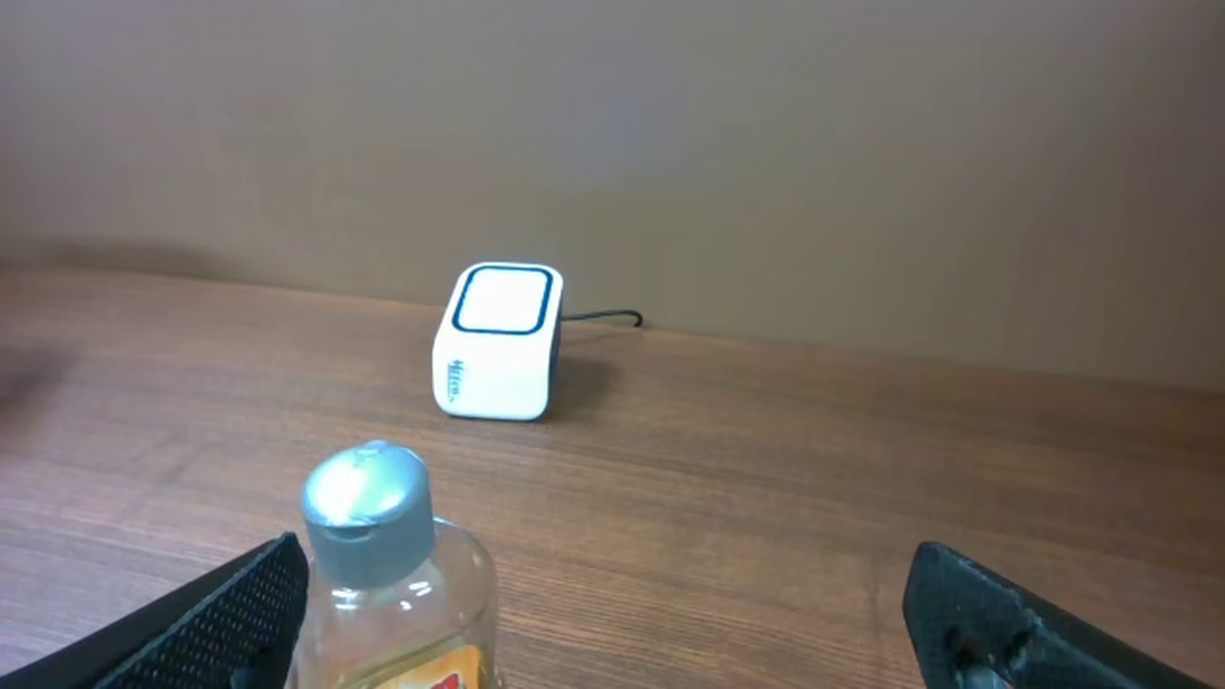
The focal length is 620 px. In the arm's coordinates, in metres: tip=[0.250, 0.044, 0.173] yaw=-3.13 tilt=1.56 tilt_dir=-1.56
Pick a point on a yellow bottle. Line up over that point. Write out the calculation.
Yellow bottle: at (402, 605)
Going straight down, the gripper lands: below the picture
Gap right in the picture ~ -0.051 m
Gap up in the picture ~ 0.047 m
Picture right, in the arm's axes = (cos(yaw), sin(yaw)) = (cos(-3.13), sin(-3.13)) = (-1.000, -0.012)
Picture up, in the arm's axes = (-sin(yaw), cos(yaw)) = (0.012, -1.000)
Move = gap right * picture right + gap up * picture up = -0.051 * (-1.000, -0.012) + 0.047 * (0.012, -1.000) = (0.052, -0.046) m
New position = tip + move = (0.250, 0.044) + (0.052, -0.046) = (0.302, -0.002) m
Length of the move = sqrt(0.052**2 + (-0.046)**2) = 0.069 m
Already lined up (within 0.02 m)? 0.069 >= 0.02, so no
